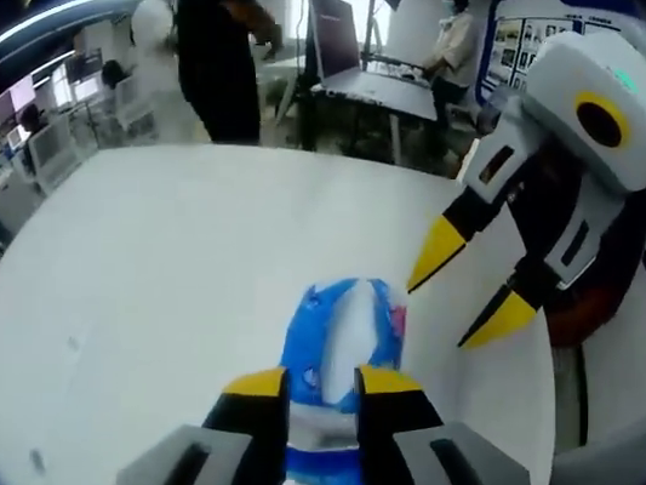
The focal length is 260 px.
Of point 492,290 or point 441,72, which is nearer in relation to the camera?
point 492,290

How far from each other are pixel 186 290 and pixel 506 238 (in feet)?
1.551

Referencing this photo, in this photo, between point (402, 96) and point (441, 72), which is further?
point (441, 72)

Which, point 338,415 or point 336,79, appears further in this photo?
point 336,79

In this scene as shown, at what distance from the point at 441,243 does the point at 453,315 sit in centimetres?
16.9

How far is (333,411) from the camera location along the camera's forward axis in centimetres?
14.8

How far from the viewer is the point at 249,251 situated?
1.002ft

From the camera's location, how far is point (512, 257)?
0.317 metres

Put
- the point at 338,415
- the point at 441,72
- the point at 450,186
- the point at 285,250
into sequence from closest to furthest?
the point at 338,415 < the point at 285,250 < the point at 450,186 < the point at 441,72

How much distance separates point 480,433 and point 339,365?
0.558 feet

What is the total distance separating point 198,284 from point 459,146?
1.677m

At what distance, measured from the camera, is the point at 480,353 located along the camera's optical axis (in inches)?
8.64

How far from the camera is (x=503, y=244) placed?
1.101ft

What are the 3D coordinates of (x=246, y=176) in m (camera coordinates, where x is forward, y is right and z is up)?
(0.421, -0.132, 0.115)

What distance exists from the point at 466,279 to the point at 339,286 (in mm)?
185

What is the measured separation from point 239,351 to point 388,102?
0.503m

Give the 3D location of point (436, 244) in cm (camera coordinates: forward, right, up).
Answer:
(13.1, 6.3, -0.1)

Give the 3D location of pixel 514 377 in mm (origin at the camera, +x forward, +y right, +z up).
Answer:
(195, 214, -147)

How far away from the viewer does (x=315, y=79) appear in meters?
0.500

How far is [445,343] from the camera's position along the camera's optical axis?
0.754 feet

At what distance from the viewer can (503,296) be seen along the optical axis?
111 mm

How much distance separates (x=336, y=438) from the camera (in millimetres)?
141

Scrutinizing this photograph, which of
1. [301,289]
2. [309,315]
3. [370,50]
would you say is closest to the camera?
[309,315]
